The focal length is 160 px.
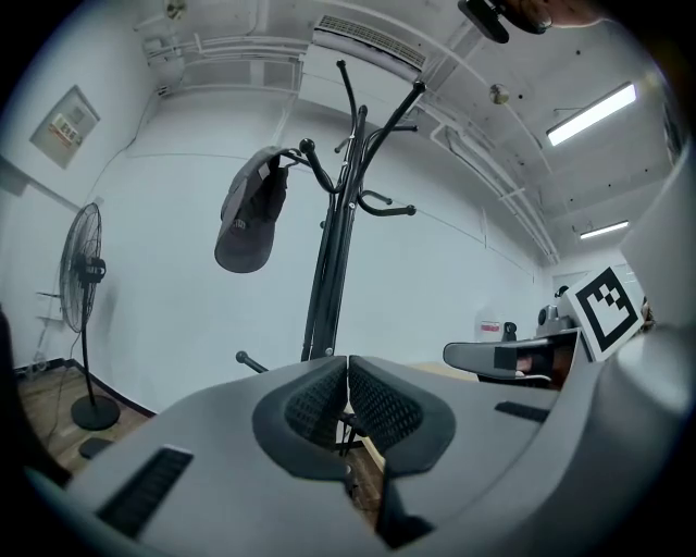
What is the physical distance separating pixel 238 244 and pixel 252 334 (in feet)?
2.905

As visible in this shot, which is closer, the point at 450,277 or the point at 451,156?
the point at 450,277

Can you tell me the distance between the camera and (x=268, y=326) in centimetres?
99.2

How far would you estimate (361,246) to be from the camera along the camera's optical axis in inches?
51.56

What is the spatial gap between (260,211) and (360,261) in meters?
0.990

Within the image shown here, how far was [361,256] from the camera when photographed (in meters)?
1.300

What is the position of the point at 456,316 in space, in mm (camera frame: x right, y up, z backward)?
(1206, -430, -1633)

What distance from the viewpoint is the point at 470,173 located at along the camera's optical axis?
2171mm

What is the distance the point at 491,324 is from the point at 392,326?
4.686ft

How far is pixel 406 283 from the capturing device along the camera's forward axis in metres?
1.423

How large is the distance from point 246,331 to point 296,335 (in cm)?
33.1

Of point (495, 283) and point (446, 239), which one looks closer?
point (446, 239)

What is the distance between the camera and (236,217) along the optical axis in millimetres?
303

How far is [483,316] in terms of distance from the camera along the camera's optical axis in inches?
68.94

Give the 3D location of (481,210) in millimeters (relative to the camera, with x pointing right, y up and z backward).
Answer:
(2184, 1114, -2172)

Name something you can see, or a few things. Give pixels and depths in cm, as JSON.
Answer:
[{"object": "dark cap", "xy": [250, 217], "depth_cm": 33.7}]

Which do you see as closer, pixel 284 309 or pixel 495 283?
pixel 284 309

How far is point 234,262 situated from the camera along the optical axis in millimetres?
271
